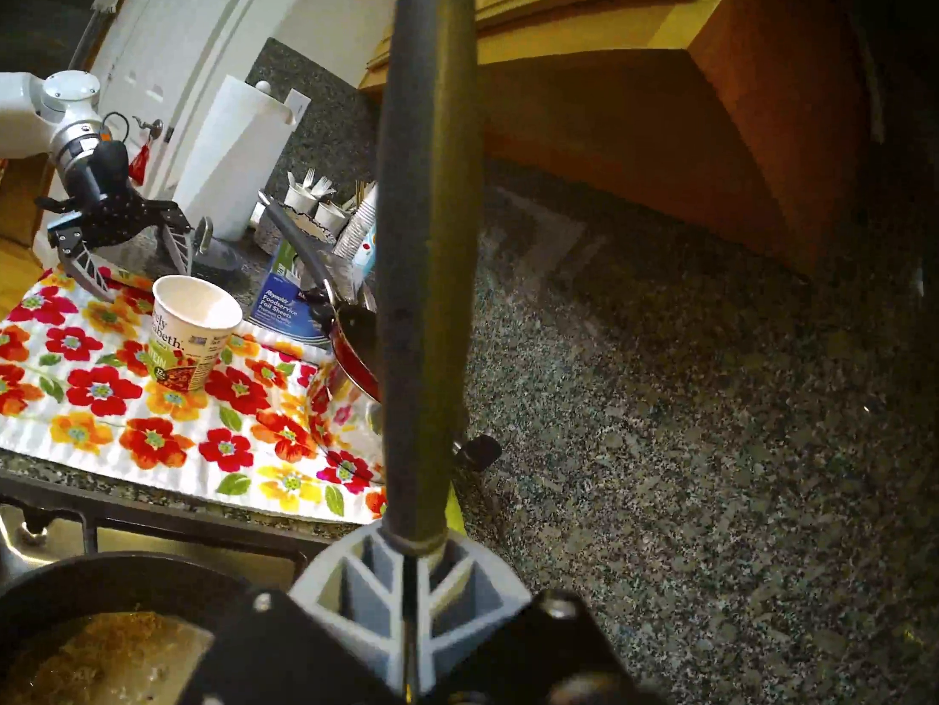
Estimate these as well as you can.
**Question:** Using depth, how far is the floral towel at pixel x=57, y=386 from the paper cup at pixel x=186, y=327? (Unit: cm) Roughly is fine. Spell it out.
**Answer:** thirteen centimetres

**Question:** Would you say the paper cup at pixel x=186, y=327 is wider than 5.7 centimetres?
**Answer:** yes

**Question:** Along whichever side is longest, how long is the paper cup at pixel x=186, y=327? (Unit: cm) Roughly is fine. Spell it out.
**Answer:** twelve centimetres

**Question:** How far from the camera would you say the paper cup at pixel x=186, y=327 is? (Unit: cm) Roughly is fine. Spell it out.
**Answer:** thirty-eight centimetres

